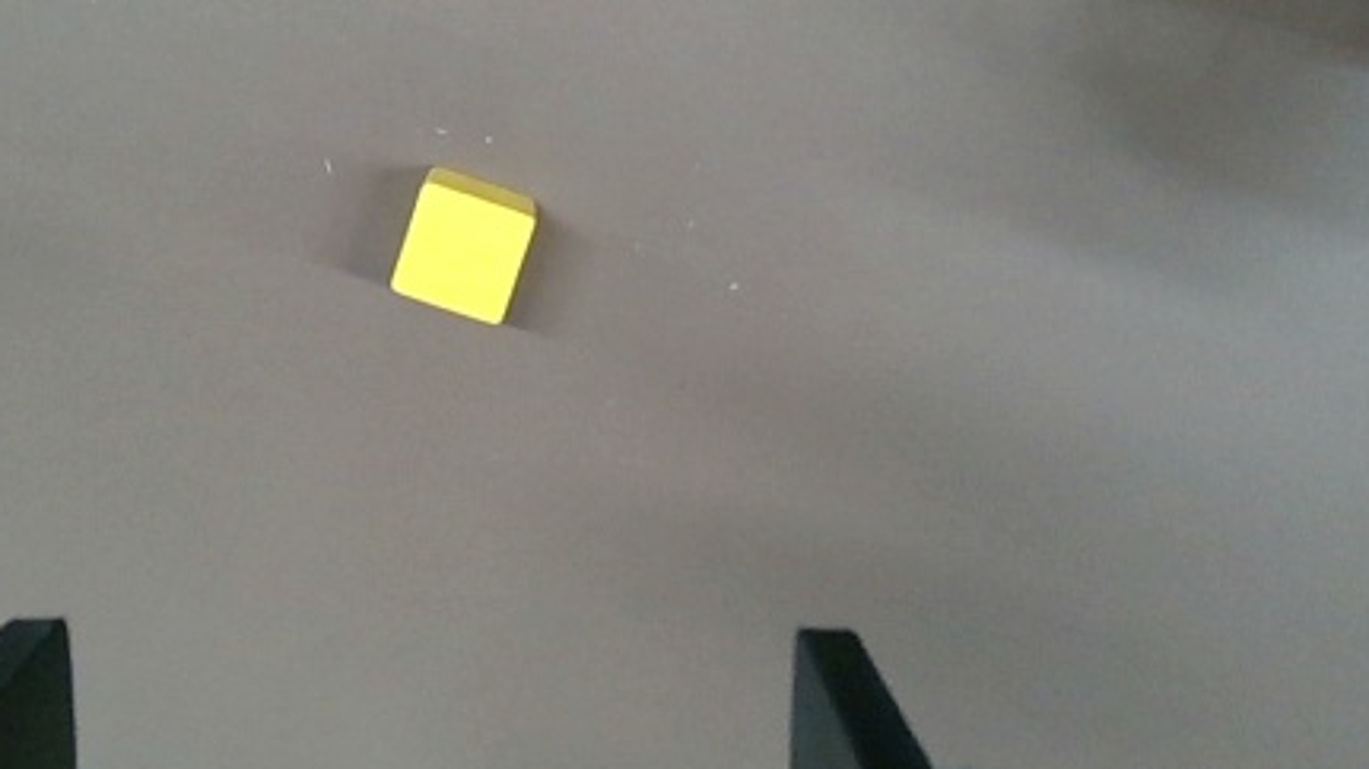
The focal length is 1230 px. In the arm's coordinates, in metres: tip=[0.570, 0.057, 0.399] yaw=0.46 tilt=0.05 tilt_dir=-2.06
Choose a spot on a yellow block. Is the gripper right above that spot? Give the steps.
Yellow block: at (465, 249)
Spot straight below the gripper: (525, 231)
Error right in the image ≈ -0.025 m
Error up in the image ≈ -0.008 m
Image right, in the arm's axes = (cos(yaw), sin(yaw)) = (cos(0.46), sin(0.46)) = (0.896, 0.444)
Image up, in the arm's axes = (-sin(yaw), cos(yaw)) = (-0.444, 0.896)
Move = error right × image right + error up × image up = -0.025 × (0.896, 0.444) + (-0.008) × (-0.444, 0.896) = (-0.019, -0.018) m
Target = tip + move = (0.570, 0.057) + (-0.019, -0.018) = (0.551, 0.039) m
Length of the move = √((-0.019)² + (-0.018)²) = 0.026 m
Lined up (within 0.02 m)? 0.026 ≥ 0.02, so no
